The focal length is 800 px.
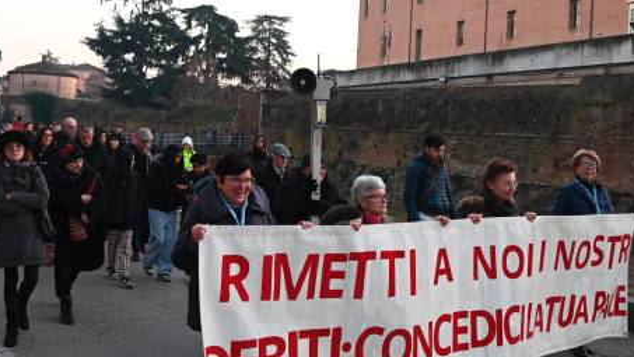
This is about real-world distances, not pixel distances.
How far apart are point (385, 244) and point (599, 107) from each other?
12.6m

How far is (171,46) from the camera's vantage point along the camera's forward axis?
62.7 m

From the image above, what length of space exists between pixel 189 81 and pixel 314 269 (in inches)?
2361

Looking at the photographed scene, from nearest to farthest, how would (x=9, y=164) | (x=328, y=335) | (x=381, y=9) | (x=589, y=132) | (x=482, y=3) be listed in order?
(x=328, y=335), (x=9, y=164), (x=589, y=132), (x=482, y=3), (x=381, y=9)

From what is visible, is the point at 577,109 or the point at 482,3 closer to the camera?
the point at 577,109

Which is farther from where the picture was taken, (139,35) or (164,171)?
(139,35)

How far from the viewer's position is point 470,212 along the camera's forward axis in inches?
232

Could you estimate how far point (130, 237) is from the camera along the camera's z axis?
930 cm

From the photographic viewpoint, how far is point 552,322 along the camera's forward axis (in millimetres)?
6189

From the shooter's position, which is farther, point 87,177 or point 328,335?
point 87,177

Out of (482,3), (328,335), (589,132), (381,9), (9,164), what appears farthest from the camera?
(381,9)

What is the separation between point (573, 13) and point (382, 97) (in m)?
16.7

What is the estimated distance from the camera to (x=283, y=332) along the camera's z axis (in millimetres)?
4563

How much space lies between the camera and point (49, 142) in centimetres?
1213

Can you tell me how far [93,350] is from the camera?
633cm

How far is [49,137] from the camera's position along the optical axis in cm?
1206

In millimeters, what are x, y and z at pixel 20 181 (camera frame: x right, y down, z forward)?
(-2459, 22, 6507)

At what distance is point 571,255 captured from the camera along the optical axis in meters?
6.40

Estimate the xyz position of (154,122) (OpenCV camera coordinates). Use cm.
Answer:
(-1202, -414, 5864)

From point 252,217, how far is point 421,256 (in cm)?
113

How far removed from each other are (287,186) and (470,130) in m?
12.6

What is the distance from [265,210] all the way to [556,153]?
1322cm

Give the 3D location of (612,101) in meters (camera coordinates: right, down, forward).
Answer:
(5.82, -1.51, 16.06)
